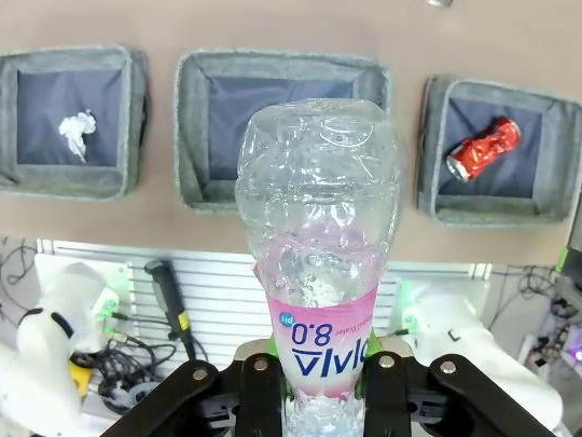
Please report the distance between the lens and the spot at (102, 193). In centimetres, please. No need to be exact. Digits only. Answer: 55
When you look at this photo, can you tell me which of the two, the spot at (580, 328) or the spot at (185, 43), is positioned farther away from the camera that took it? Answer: spot at (580, 328)
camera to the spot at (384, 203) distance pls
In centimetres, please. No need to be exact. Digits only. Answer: 9
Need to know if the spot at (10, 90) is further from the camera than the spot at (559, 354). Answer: no
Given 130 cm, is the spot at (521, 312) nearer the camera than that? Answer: no
